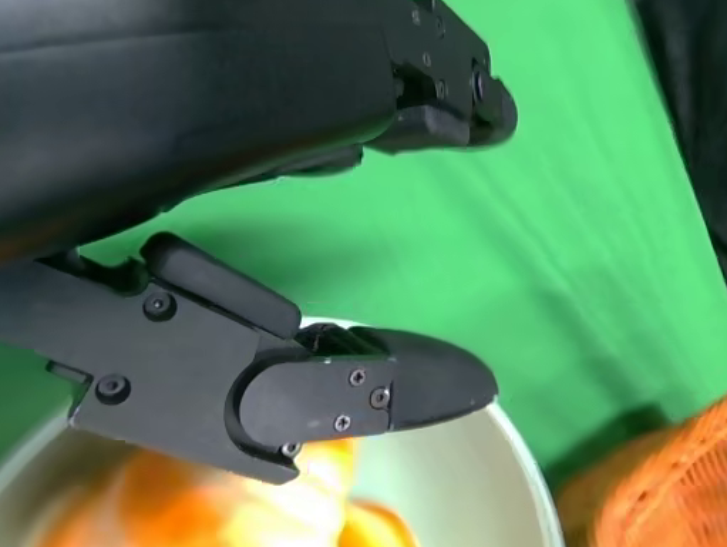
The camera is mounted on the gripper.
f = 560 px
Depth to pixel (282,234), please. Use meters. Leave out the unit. 0.286
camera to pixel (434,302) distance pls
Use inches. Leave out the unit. 12.4
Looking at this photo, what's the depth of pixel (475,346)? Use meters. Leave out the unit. 0.321
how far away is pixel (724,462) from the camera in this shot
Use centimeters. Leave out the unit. 34.3
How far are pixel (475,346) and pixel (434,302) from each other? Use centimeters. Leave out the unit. 3.7
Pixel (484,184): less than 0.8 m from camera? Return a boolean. True
